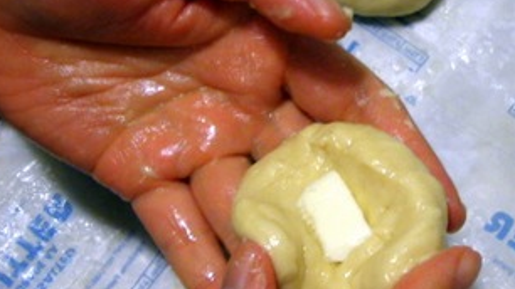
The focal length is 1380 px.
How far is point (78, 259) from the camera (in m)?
0.511
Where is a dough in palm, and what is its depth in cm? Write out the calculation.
Pixel: (374, 194)
Endpoints: (241, 236), (443, 192)
Apparent size = sqrt((443 - 241)**2 + (236 - 192)**2) = 207 px
True size ~ 6.5 cm
Depth = focal length * true size / apparent size = 1380 * 6.5 / 207 = 43.3 cm
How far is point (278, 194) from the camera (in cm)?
44.2
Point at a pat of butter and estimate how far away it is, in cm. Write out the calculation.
Pixel: (334, 215)
Endpoints: (318, 178), (349, 252)
Apparent size = sqrt((349 - 318)**2 + (252 - 178)**2) = 80 px
True size ~ 2.5 cm
Depth = focal length * true size / apparent size = 1380 * 2.5 / 80 = 43.1 cm
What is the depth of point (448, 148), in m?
0.522
